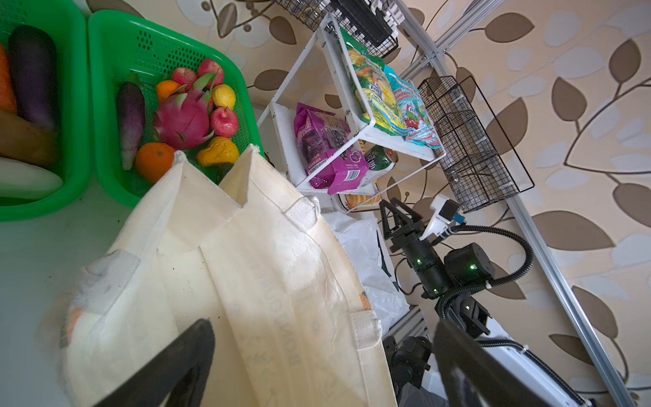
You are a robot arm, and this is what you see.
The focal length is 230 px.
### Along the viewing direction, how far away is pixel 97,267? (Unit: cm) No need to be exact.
14 centimetres

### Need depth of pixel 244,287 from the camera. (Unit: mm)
405 millimetres

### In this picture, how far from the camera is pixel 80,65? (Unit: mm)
336 millimetres

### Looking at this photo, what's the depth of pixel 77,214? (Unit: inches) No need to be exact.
14 inches

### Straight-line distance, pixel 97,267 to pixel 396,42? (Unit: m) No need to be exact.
0.55 metres

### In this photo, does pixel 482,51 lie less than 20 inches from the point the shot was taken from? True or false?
false

